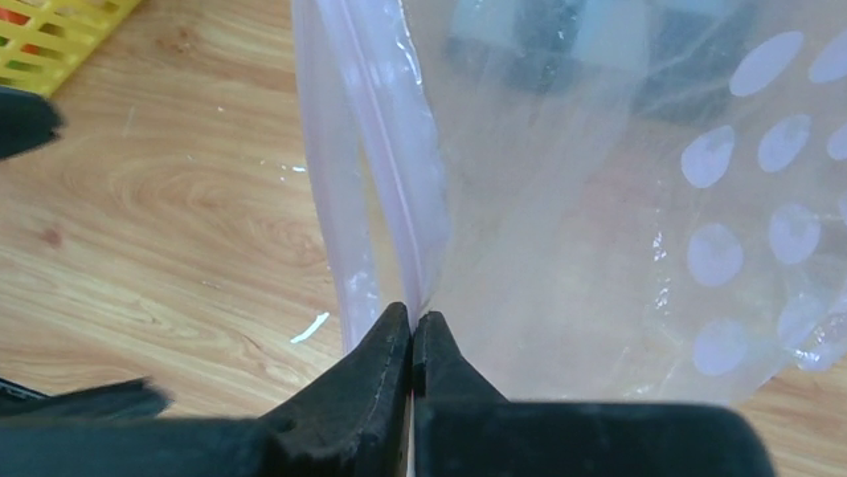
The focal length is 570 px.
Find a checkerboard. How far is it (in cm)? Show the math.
Pixel: (581, 3)
Edge pixels: (450, 27), (748, 27)
Size in pixels = 748 − 450 = 298 px
Real size ≈ 16.0 cm
Distance = focal length × real size / size in pixels = 570 × 16.0 / 298 = 30.6 cm
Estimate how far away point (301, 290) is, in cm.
38.1
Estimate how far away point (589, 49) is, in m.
0.311
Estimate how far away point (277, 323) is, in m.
0.385
